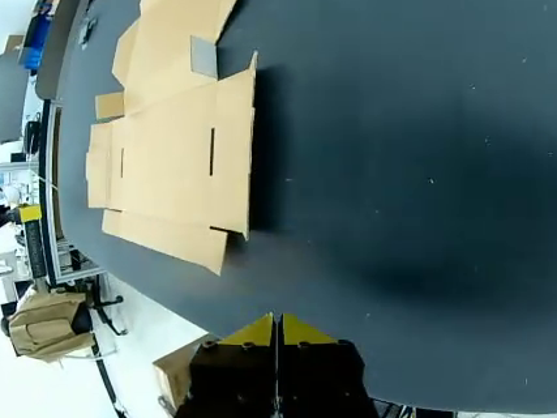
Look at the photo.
**Check which of pixel (73, 238) and pixel (197, 21) is farther from the camera.**
pixel (73, 238)

**Pixel (412, 344) and pixel (478, 231): which one is nearer to the camera?**
pixel (478, 231)

**Estimate depth: pixel (365, 176). Report lengths in m. No need to be exact.**
~0.17m

**How long would a straight line from pixel (412, 344) to pixel (266, 67) be (m)? No need to be exact.**
~0.24m

**Give me the range from the camera to pixel (266, 67). Report lengths in m. No need to be exact.**
~0.21m

**I'd like the distance from the camera to pixel (381, 90). Report lengths in m. No need to be exact.**
~0.16m

